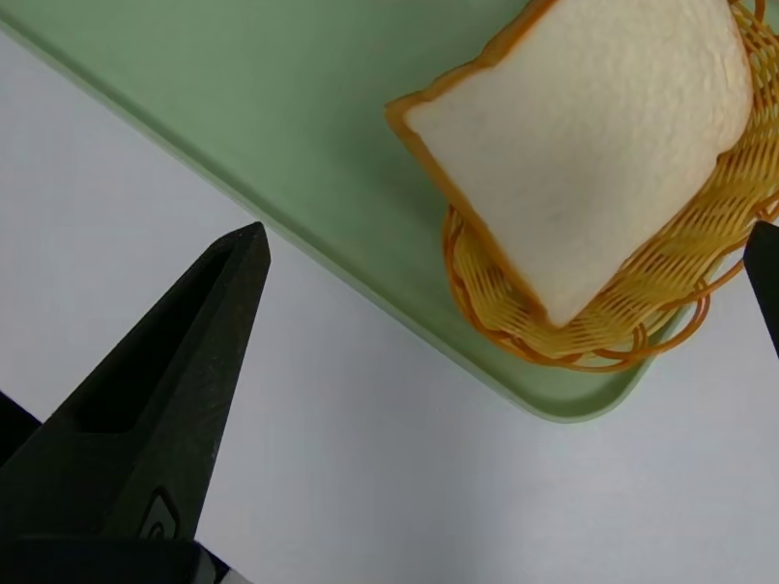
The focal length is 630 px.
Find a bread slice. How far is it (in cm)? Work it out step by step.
Location: (567, 133)
Endpoints: (468, 221), (731, 16)
Span in the image = sqrt((731 - 468)**2 + (221 - 16)**2) = 333 px
Real span ~ 13.0 cm
Distance = focal length * real span / span in the image = 630 * 13.0 / 333 = 24.6 cm
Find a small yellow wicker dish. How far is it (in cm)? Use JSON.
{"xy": [606, 341], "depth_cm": 24.7}
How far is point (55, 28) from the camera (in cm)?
30.4
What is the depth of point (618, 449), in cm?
28.8
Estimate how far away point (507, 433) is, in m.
0.29
